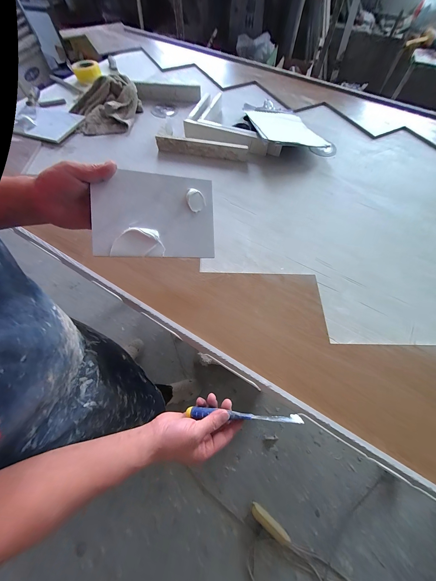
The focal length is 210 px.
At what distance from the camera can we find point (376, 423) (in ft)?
1.191

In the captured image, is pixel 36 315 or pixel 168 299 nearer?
pixel 36 315

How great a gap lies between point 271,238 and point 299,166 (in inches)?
13.09

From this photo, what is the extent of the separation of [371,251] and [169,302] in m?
0.539

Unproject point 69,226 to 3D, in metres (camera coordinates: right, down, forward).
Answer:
(-0.239, -0.103, 0.337)

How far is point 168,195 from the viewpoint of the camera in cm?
34.1

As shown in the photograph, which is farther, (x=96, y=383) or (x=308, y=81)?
(x=308, y=81)

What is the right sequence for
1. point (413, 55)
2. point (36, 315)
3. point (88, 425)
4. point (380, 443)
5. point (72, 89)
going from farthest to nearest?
point (413, 55), point (72, 89), point (88, 425), point (380, 443), point (36, 315)

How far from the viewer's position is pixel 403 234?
0.561 meters

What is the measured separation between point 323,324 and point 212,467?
1.048 meters

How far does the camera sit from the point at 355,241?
0.557m

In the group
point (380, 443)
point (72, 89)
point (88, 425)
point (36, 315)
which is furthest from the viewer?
point (72, 89)

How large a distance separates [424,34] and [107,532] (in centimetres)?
318.7

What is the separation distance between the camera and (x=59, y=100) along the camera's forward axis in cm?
88.1

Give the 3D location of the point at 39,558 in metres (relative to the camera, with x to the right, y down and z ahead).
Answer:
(-0.891, 1.340, 1.013)

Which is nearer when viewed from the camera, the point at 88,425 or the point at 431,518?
the point at 88,425

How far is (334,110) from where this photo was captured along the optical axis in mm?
834

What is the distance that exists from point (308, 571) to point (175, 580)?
2.064 ft

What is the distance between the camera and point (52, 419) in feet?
1.214

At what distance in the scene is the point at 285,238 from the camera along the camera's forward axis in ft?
1.871

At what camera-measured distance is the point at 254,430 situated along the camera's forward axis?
1.113m

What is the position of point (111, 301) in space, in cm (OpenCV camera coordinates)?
(-75.3, 8.1, 146.6)

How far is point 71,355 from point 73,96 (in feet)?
3.708
